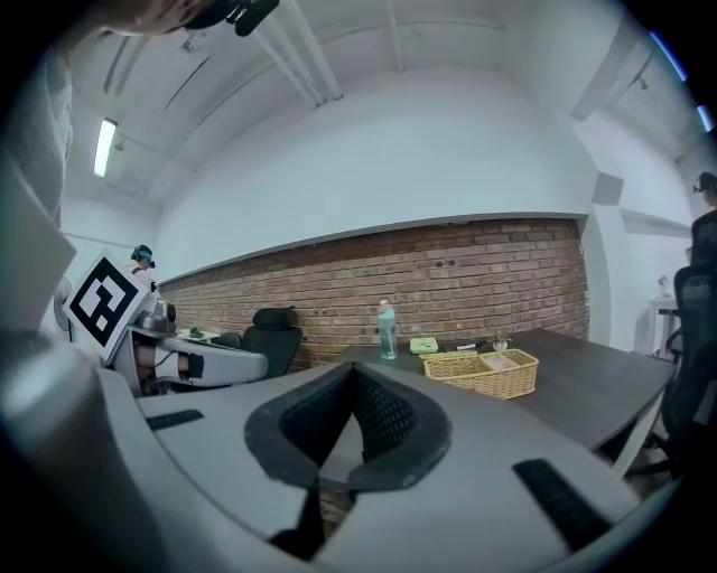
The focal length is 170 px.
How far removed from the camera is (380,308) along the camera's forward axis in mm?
767

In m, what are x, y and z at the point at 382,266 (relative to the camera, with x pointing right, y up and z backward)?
(0.154, 0.084, -0.995)

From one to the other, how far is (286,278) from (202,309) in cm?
135.2

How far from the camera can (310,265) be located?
1.13 meters

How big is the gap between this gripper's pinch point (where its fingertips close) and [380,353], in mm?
802

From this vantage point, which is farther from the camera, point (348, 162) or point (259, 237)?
point (259, 237)

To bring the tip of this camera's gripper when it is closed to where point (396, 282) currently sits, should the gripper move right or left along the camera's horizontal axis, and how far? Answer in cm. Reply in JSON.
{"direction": "right", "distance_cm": 23.6}

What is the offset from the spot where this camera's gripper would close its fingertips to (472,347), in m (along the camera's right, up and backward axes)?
(0.566, -0.269, -0.588)

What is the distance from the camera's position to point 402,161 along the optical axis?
2.816 feet

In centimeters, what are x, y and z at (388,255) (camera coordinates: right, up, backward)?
(18.8, 15.1, -98.9)

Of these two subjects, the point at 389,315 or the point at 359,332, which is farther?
the point at 359,332

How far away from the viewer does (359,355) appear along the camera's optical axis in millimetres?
824

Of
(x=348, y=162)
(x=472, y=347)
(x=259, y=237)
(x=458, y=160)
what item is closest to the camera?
(x=472, y=347)

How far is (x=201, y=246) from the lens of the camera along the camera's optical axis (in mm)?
1389

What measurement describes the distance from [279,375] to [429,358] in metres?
0.76

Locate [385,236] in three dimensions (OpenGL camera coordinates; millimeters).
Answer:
(178, 270, -1000)

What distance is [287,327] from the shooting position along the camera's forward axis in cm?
98.8

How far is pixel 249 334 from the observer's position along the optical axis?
1.06 m

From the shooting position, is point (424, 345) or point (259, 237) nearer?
point (424, 345)

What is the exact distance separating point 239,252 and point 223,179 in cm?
99.0

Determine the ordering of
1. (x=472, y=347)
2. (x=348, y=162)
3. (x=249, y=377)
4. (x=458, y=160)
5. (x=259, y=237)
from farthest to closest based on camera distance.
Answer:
(x=259, y=237) → (x=348, y=162) → (x=458, y=160) → (x=472, y=347) → (x=249, y=377)

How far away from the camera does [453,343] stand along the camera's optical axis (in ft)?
2.69

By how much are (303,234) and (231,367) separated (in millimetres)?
991

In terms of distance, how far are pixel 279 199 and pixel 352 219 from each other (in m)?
0.60

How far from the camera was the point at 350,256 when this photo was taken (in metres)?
1.06

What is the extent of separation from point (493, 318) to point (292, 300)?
1.28m

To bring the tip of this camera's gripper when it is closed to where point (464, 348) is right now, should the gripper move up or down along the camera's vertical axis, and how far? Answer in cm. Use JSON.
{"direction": "down", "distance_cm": 27.1}
